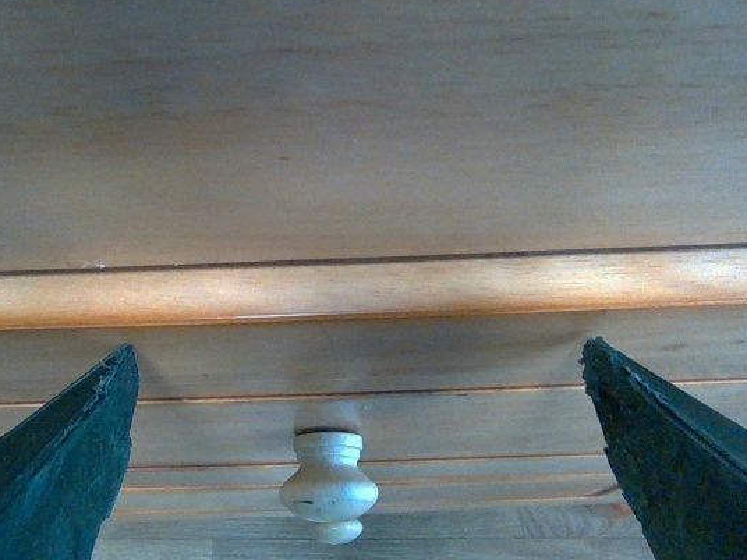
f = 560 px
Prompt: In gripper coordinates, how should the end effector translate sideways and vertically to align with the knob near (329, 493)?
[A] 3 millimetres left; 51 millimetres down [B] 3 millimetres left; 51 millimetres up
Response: [A] 3 millimetres left; 51 millimetres down

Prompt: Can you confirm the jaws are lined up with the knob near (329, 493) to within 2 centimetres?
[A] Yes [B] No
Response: [B] No

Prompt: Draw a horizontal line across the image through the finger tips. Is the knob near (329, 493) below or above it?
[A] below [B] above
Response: [A] below

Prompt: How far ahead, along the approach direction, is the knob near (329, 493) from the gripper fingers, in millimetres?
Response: 8 millimetres

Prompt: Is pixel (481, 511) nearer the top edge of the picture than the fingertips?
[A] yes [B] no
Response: [B] no

